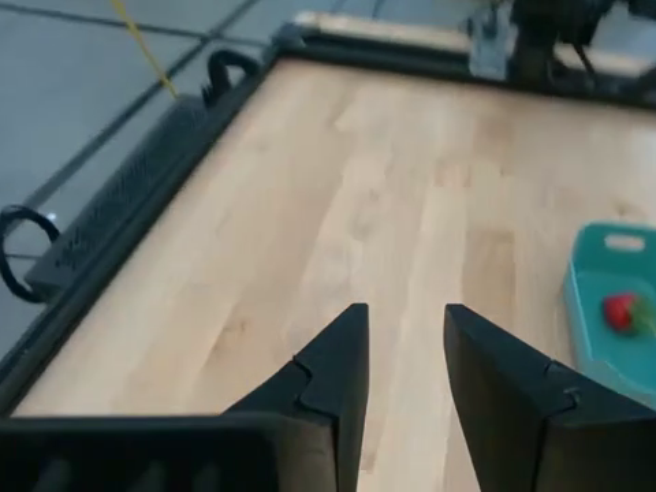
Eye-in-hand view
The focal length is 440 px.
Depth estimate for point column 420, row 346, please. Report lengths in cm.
34.9 centimeters
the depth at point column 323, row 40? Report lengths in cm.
69.5 centimeters
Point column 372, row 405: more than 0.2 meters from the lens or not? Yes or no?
Yes
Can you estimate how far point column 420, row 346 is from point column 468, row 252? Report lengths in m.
0.116 meters
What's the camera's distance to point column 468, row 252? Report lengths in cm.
41.5 centimeters
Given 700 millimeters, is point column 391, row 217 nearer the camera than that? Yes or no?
Yes
